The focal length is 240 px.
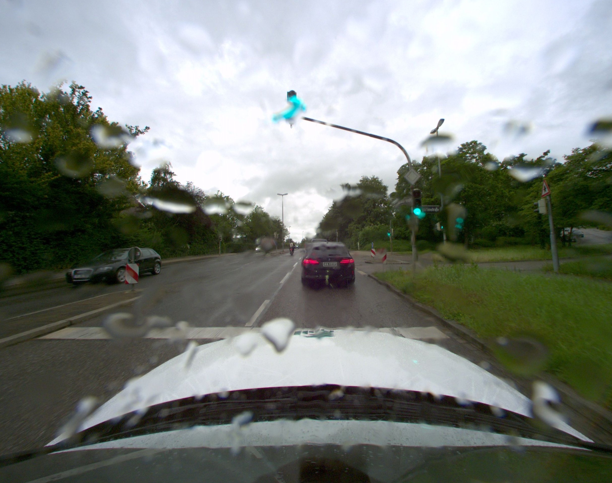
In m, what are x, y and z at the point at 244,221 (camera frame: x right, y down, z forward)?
(-15.26, -4.85, 60.20)

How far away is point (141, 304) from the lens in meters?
7.27

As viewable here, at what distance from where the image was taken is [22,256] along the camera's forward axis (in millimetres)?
12344

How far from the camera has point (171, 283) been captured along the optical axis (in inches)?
302

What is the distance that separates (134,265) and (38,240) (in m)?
10.7

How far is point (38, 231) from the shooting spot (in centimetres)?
1312

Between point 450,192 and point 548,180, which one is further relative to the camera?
point 450,192

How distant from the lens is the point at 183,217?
27814mm

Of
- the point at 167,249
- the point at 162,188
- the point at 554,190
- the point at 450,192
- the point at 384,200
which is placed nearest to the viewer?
the point at 554,190

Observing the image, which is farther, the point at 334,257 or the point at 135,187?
the point at 135,187

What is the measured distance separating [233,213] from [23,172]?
1812 inches

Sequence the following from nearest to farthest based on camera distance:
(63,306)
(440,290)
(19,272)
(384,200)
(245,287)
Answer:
(440,290) < (63,306) < (245,287) < (19,272) < (384,200)

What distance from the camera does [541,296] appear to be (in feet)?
12.6

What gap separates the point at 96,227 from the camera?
57.2ft

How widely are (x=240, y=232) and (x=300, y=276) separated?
55.7 m

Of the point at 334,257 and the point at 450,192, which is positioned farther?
the point at 450,192

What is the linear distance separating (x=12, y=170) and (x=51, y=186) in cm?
269

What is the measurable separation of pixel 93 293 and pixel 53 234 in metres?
11.2

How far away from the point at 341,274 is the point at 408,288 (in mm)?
2007

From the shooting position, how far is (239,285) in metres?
8.58

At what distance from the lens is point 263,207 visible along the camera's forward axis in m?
73.5

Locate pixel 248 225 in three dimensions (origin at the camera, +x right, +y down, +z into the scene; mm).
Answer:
(-17002, -4545, 72001)

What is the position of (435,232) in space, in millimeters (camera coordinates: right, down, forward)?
(20495, -1447, 38011)
